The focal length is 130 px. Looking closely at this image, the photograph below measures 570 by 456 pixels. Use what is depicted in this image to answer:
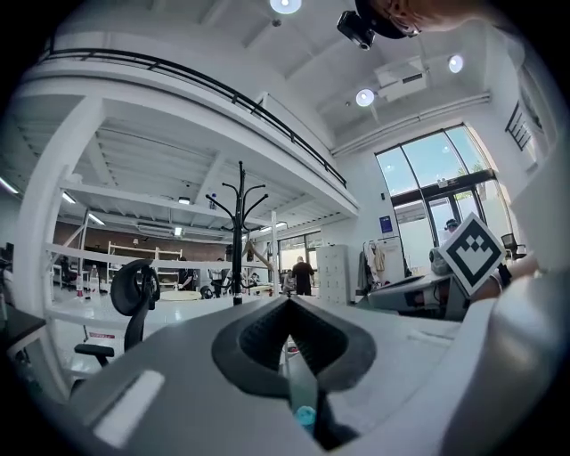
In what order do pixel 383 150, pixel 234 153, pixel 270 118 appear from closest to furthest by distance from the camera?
1. pixel 234 153
2. pixel 270 118
3. pixel 383 150

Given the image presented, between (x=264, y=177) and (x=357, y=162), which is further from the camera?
(x=357, y=162)

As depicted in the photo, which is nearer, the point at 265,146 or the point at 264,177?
the point at 265,146

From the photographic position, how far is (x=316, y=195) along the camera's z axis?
227.0 centimetres

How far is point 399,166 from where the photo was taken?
291.2 centimetres

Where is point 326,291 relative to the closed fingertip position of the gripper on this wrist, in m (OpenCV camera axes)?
(1.118, 1.752, 3.321)

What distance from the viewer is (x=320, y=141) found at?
11.394 ft

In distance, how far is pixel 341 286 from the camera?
3.187 meters

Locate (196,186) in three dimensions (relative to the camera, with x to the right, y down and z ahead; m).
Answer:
(-1.590, -0.717, 2.081)

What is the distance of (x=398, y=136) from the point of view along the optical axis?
9.355ft

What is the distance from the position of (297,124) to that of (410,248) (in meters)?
4.184

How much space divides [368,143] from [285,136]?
2.750 metres

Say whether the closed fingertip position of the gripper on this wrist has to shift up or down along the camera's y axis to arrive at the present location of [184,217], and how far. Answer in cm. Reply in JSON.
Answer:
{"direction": "up", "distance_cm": 13.3}

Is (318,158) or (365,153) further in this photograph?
(365,153)

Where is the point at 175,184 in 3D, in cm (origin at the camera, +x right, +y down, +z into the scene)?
(-192.9, -73.9, 191.6)

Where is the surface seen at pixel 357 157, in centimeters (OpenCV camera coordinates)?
(220.8, -214.9, 358.0)

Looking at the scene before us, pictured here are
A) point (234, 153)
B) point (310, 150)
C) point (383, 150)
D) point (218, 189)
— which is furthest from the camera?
point (383, 150)

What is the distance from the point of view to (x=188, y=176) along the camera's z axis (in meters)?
1.801

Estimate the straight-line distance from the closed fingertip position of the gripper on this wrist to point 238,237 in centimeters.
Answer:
62.3

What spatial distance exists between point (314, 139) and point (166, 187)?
12.097 ft

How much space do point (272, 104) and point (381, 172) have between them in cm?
325.2

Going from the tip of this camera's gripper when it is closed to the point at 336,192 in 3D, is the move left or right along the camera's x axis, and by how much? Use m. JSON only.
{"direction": "right", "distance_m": 1.005}

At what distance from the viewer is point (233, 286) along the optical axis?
24.64 inches

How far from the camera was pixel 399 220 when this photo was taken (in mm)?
2920

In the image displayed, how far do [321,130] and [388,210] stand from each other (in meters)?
2.900

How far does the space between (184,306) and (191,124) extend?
1.614 m

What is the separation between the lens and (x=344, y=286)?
314.6 centimetres
